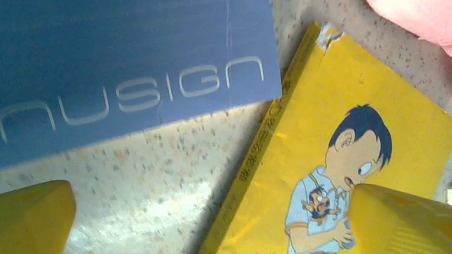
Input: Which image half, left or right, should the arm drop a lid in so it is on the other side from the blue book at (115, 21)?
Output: right
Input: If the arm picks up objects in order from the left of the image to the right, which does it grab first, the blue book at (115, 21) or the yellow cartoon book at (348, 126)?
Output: the blue book
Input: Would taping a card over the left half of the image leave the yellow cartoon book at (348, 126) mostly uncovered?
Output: yes
